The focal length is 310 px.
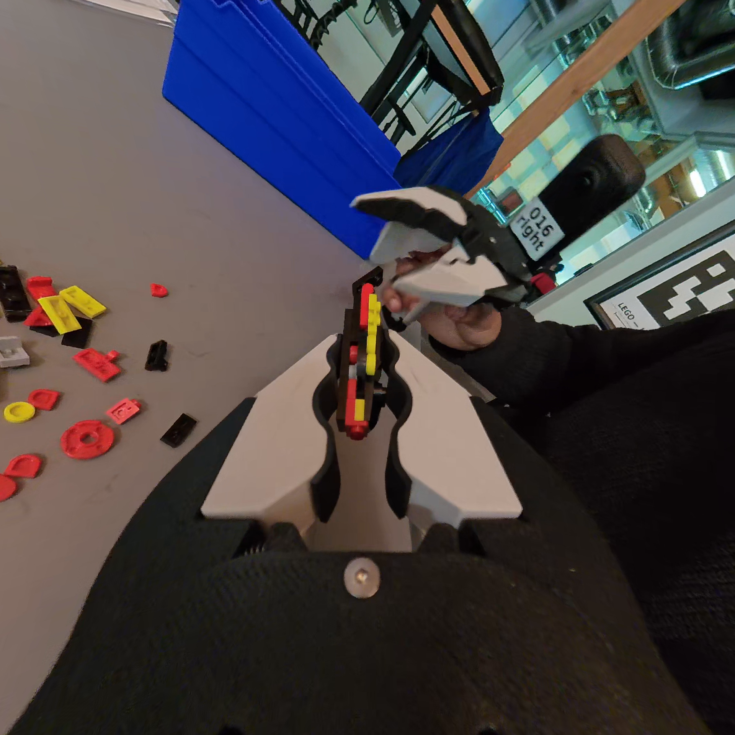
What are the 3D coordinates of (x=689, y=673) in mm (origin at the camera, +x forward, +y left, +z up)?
(144, -150, -143)

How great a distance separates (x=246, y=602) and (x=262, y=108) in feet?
1.280

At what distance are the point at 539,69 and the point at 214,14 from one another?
6669 millimetres

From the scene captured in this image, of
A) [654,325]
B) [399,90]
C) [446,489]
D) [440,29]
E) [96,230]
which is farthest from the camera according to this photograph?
[399,90]

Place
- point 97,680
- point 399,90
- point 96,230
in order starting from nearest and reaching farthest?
point 97,680 → point 96,230 → point 399,90

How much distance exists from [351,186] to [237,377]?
0.276 metres

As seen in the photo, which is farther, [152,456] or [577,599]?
[152,456]

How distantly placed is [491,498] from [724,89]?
476.2 cm

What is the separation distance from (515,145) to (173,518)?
2.956 meters

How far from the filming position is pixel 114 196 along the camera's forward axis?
0.200m

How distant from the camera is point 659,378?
0.271 m

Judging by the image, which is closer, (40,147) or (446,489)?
(446,489)

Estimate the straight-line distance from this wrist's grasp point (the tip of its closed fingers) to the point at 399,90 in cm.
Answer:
269.2

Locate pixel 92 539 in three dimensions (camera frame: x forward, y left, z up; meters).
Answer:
(0.116, 0.103, -0.064)

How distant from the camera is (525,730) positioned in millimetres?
37

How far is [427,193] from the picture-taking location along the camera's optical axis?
199 millimetres

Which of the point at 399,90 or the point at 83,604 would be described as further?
the point at 399,90

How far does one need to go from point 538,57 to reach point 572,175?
22.194 ft

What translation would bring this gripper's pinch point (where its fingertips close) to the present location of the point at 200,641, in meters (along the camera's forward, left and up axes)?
(-0.109, 0.023, -0.053)

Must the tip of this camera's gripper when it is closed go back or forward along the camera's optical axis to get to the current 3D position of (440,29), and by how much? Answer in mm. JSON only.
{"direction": "forward", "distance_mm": 992}

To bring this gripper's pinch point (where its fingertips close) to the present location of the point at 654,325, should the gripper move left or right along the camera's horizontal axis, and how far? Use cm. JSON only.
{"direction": "right", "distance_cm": 62.8}

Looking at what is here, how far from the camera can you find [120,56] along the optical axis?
0.927ft

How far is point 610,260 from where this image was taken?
253.6 cm

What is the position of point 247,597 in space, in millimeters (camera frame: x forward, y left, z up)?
(48, 19, -36)

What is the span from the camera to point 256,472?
72mm

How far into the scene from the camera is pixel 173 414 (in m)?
0.158

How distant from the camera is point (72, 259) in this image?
0.530ft
